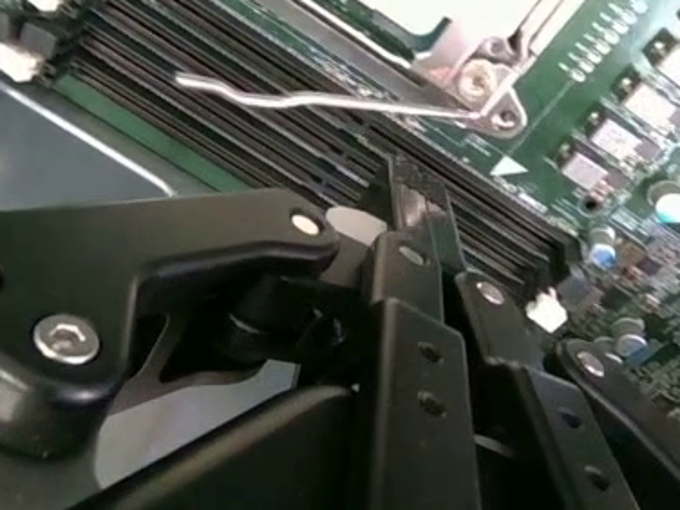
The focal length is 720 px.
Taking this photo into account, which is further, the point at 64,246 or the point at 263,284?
the point at 263,284

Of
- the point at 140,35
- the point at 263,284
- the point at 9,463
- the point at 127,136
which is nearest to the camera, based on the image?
the point at 9,463

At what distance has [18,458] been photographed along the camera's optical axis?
6.9cm

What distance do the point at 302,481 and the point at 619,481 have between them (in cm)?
4.0

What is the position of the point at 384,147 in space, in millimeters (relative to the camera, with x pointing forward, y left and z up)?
(181, -11, 27)

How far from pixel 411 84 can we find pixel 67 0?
81 millimetres

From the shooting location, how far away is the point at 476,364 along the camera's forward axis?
10.8cm

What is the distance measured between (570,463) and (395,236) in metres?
0.05

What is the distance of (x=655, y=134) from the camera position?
6.57 inches

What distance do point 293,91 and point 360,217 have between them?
0.05 metres

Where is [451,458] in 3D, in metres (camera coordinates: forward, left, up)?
(0.077, -0.012, -0.022)

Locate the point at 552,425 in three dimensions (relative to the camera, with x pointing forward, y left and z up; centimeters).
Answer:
(9.1, -2.7, -2.2)

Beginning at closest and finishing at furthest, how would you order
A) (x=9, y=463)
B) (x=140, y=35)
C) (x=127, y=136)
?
(x=9, y=463) < (x=140, y=35) < (x=127, y=136)

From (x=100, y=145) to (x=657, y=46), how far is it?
139 mm

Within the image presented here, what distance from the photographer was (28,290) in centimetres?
7.6

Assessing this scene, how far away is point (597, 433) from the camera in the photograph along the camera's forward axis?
0.09 metres

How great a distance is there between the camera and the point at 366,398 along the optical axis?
8.4 centimetres

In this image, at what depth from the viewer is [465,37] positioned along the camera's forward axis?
15.7cm

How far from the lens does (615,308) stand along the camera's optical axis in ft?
0.65

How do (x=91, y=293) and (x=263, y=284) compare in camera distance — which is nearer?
(x=91, y=293)

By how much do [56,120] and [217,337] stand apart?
0.351 feet

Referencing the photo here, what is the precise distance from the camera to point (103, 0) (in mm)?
169

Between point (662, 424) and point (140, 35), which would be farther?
point (140, 35)
